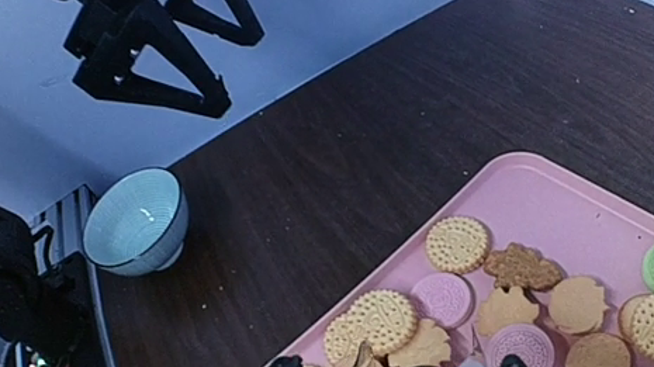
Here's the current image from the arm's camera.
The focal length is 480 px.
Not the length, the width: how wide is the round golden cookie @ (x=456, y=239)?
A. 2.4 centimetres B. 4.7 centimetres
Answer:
B
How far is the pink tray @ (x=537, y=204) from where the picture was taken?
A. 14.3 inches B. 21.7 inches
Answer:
A
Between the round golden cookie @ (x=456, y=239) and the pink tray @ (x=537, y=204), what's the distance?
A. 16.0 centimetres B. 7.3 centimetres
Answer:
B
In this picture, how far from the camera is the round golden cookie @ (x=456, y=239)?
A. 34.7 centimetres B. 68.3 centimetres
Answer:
A
